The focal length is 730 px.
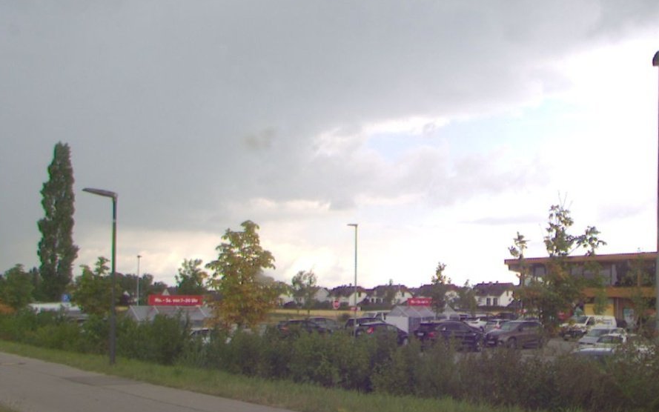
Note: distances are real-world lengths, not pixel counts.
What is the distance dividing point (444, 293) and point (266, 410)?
37.0m

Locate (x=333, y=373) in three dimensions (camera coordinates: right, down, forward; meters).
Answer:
(0.10, 3.30, 14.81)

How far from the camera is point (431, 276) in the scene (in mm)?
46123

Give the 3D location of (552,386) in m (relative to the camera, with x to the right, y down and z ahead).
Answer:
(3.94, 3.05, 12.26)

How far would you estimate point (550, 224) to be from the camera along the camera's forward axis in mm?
14593

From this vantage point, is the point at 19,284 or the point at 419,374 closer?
the point at 419,374

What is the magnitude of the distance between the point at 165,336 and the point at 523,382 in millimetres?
16086

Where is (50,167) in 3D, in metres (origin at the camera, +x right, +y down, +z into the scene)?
(-27.72, -3.36, 79.19)

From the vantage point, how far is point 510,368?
464 inches

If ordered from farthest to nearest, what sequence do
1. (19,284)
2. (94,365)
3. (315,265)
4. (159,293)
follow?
1. (315,265)
2. (19,284)
3. (159,293)
4. (94,365)

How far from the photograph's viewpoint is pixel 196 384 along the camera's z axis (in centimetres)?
1345

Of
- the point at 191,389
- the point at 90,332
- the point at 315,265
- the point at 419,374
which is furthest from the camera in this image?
the point at 315,265

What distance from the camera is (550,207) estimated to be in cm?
1475

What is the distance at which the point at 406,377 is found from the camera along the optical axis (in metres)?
15.0

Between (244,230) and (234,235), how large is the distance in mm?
351

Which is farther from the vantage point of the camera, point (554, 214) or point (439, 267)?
point (439, 267)

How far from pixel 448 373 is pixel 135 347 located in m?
14.0

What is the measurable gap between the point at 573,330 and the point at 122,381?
8887 mm

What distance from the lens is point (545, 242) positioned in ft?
47.8

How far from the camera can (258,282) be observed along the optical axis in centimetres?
2468

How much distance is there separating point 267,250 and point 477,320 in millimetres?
39450

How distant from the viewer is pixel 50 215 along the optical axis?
78.0 m
